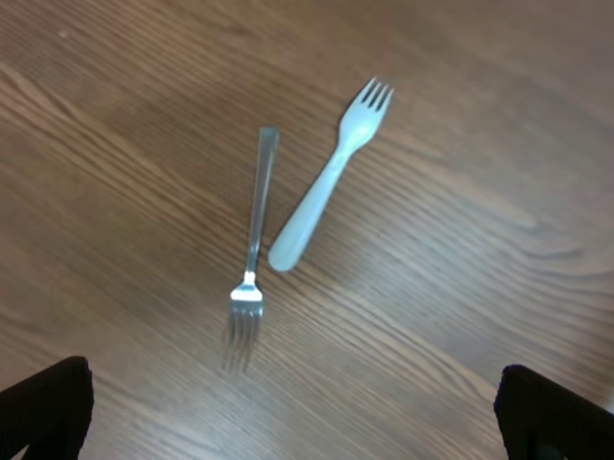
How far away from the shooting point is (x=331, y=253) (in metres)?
0.32

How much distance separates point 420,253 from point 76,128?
0.919ft

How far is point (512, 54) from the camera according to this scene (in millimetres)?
307

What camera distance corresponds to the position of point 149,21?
0.31m

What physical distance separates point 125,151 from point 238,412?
22.0 cm

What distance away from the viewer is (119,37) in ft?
1.02

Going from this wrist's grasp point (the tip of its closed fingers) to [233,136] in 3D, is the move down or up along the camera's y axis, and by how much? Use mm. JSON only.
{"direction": "up", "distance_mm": 105}

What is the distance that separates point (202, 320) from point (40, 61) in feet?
0.77

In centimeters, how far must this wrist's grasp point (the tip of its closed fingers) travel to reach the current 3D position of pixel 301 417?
25.3

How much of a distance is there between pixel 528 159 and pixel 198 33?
0.866 ft

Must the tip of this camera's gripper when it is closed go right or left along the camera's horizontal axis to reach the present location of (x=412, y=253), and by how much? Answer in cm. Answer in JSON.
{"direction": "right", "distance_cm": 8.3}

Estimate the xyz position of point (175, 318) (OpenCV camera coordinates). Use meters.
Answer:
(-0.102, 0.069, 0.320)

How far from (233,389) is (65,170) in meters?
0.21

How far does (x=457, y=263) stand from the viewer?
0.32 metres

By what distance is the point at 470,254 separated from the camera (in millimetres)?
314

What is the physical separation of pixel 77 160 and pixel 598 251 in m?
0.40

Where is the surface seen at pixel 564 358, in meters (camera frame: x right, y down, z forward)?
(0.195, 0.098, 0.317)

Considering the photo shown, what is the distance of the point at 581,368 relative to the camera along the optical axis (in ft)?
1.04

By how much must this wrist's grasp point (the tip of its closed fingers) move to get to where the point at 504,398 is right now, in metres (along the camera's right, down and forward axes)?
(0.048, 0.004, -0.002)

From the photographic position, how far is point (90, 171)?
0.32m

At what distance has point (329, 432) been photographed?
322 millimetres

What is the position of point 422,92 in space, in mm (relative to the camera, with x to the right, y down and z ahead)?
(86, -102, 310)
